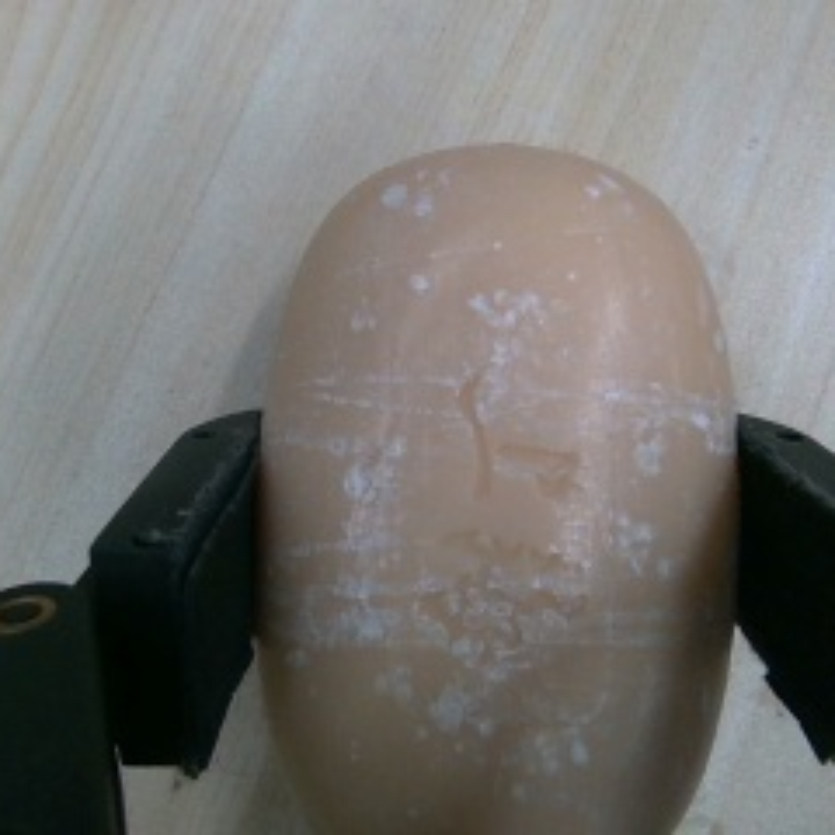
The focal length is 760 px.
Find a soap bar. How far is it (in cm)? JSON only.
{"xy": [499, 481], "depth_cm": 7.4}
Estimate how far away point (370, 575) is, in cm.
7.4
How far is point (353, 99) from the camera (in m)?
0.126
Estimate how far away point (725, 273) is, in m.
0.123
